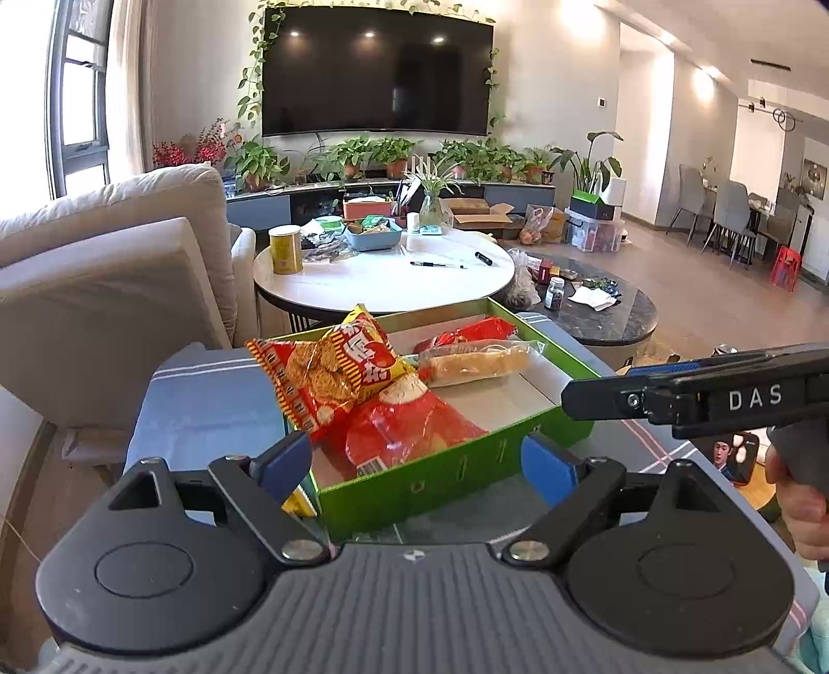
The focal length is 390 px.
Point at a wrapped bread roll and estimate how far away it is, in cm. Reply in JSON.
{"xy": [475, 360], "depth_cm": 37.2}
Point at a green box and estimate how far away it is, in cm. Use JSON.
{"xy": [456, 475], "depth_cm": 28.1}
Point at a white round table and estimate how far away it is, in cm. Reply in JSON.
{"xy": [384, 281], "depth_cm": 93.9}
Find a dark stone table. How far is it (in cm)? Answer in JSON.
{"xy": [624, 321], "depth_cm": 99.2}
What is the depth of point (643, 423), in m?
0.377
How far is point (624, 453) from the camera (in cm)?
34.2
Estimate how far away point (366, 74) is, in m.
2.039
